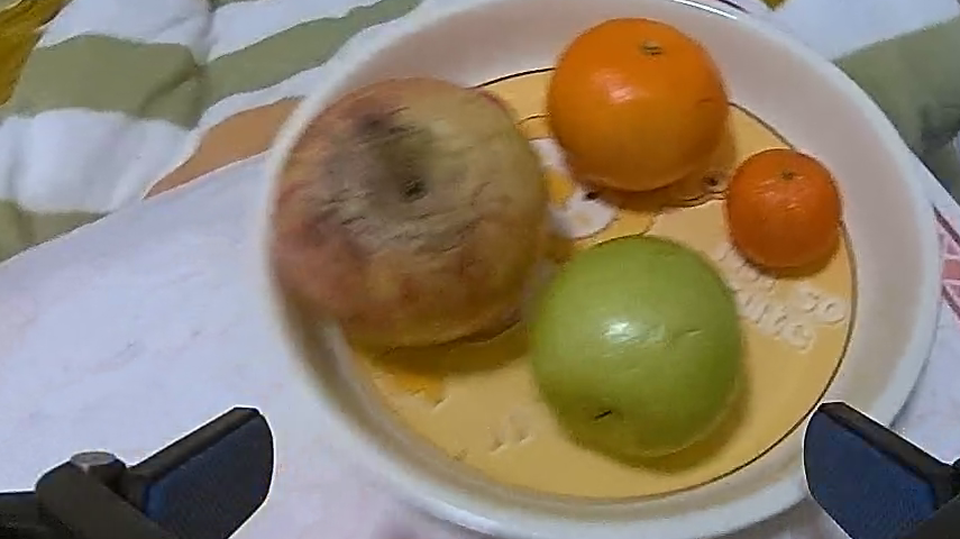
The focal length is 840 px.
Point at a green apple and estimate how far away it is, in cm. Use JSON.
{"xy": [633, 341], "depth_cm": 19.1}
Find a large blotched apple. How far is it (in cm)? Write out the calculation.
Location: (410, 211)
Opposite edges: (271, 214), (551, 214)
Apparent size = 551 - 271 = 280 px
Real size ≈ 7.2 cm
Depth = focal length × real size / apparent size = 840 × 7.2 / 280 = 21.6 cm
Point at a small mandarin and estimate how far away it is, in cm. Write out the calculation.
Location: (783, 209)
Opposite edges: (783, 147), (783, 277)
Apparent size = 277 - 147 = 130 px
Real size ≈ 3.9 cm
Depth = focal length × real size / apparent size = 840 × 3.9 / 130 = 25.2 cm
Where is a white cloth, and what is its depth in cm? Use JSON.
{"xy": [90, 318], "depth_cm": 24.8}
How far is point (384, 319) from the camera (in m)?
0.199
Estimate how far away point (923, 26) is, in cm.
47.6
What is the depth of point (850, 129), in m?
0.262
